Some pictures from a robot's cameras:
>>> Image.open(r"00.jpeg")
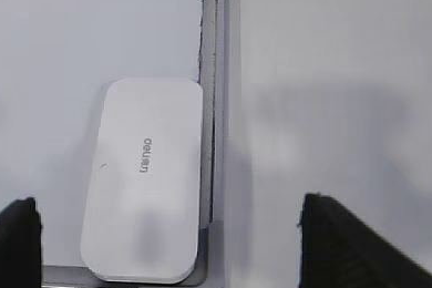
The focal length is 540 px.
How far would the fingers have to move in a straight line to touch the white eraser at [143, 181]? 0.206 m
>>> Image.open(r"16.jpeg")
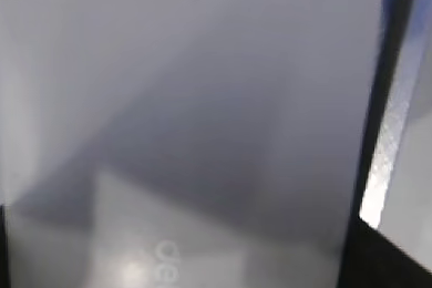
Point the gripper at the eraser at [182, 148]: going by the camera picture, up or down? up
